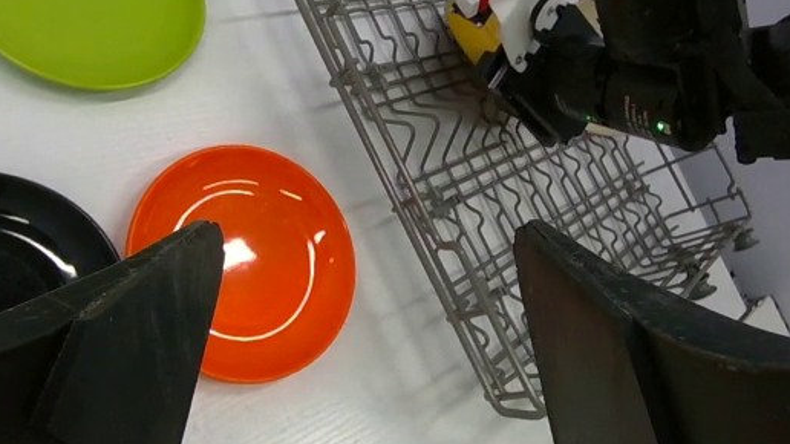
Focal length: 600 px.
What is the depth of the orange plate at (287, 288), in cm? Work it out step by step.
Real size: about 15.0 cm
Edge pixels: (187, 157), (314, 359)
Size in pixels = sqrt((314 - 187)^2 + (359 - 157)^2) = 239 px
Distance from the camera = focal length * real size / size in pixels = 600 * 15.0 / 239 = 37.7 cm
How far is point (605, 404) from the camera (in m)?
0.089
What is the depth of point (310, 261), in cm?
41.0
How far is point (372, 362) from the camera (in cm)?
41.6
